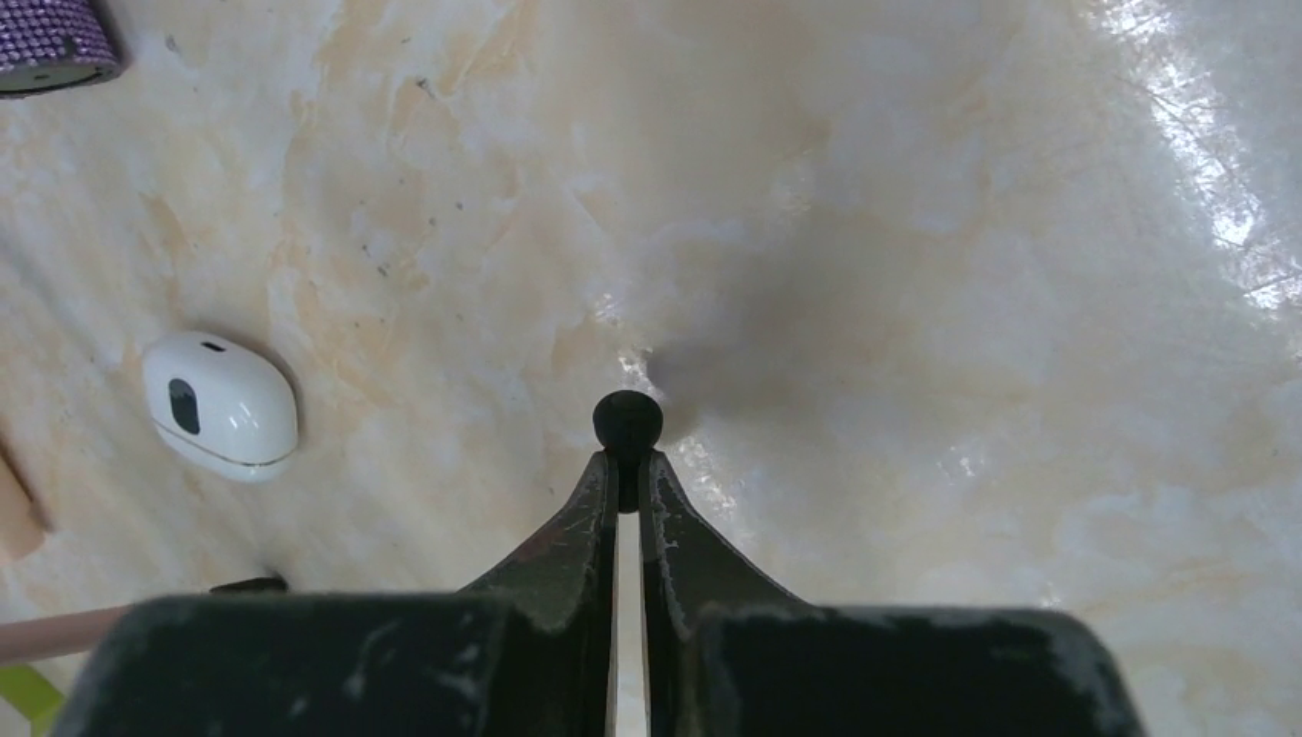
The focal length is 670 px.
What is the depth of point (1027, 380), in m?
0.128
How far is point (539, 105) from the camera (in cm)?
14.5
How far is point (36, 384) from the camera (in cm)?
28.4
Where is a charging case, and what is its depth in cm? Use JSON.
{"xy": [218, 395], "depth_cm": 19.8}
